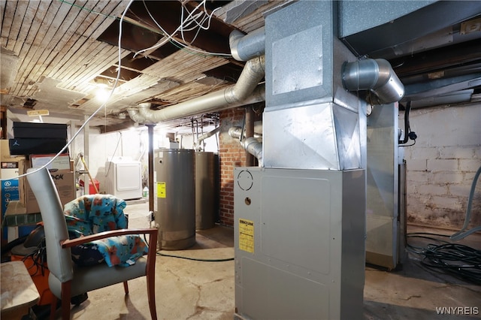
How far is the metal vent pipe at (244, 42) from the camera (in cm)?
170.8
